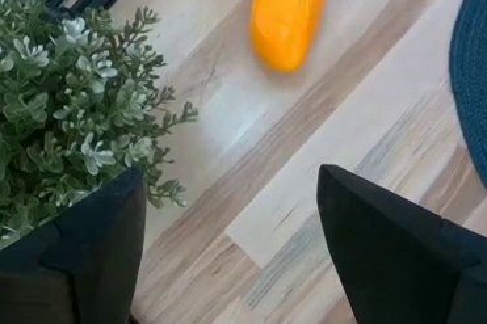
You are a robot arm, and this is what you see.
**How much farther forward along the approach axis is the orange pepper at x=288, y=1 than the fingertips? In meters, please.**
Close to 0.257 m.

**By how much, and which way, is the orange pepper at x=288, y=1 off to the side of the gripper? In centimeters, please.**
Something like 6.7 cm to the right.

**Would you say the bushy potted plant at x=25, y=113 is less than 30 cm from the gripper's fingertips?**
yep

